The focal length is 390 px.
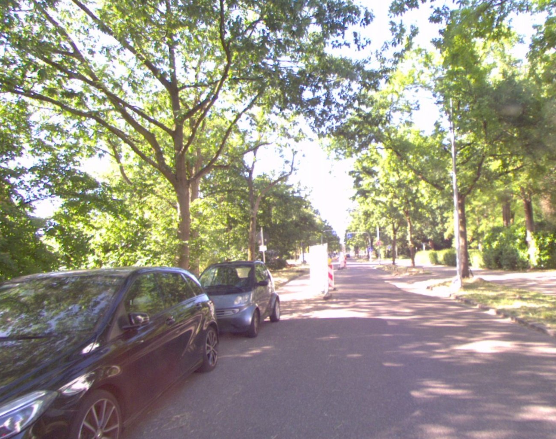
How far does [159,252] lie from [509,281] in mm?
14950

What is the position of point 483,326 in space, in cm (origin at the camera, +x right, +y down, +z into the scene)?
(467, 240, 796)

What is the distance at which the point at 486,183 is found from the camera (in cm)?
1660

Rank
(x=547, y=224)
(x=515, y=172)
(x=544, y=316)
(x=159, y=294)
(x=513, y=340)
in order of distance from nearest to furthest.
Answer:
(x=159, y=294) < (x=513, y=340) < (x=544, y=316) < (x=515, y=172) < (x=547, y=224)

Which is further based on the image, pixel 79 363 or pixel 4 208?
pixel 4 208

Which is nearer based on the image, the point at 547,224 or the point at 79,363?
the point at 79,363

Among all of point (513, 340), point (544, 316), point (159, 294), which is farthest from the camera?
point (544, 316)

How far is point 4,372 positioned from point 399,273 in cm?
2755

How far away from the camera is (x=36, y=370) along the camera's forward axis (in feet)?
10.2

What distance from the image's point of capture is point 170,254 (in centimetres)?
1313

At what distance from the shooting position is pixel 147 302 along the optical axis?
14.6 feet

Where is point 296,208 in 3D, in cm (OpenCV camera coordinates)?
(200, -92, 3510)

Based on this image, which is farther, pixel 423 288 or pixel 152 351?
pixel 423 288

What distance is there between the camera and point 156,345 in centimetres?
409

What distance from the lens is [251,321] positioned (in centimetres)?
767

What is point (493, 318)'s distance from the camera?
9017 mm

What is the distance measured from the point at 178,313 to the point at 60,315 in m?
1.44

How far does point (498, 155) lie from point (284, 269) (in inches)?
986

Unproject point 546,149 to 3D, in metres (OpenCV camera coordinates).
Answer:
(8.15, -2.18, 10.78)

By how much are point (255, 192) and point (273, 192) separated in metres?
1.35

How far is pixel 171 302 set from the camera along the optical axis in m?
5.00

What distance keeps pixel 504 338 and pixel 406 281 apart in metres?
15.9

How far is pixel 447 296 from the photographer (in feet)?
44.4
